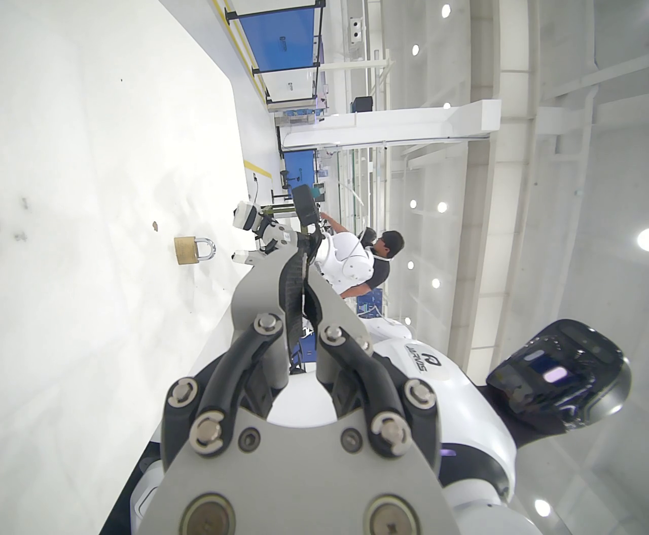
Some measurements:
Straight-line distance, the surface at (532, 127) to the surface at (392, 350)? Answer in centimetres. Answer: Approximately 421 centimetres
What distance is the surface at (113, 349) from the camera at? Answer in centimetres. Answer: Approximately 25 centimetres
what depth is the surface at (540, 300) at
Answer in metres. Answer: Approximately 2.98 metres
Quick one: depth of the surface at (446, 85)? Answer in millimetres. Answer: Approximately 3810 millimetres
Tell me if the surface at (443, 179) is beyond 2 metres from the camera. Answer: Yep
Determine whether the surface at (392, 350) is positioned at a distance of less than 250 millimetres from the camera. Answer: Nope
